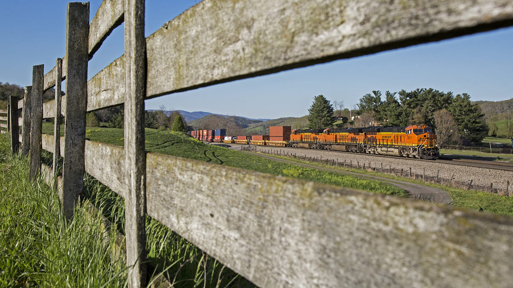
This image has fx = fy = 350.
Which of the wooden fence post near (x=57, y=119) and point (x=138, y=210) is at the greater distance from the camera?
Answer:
wooden fence post near (x=57, y=119)
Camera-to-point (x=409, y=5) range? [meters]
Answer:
2.53
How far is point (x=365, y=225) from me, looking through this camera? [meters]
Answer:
2.55
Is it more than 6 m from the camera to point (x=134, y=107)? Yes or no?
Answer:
No
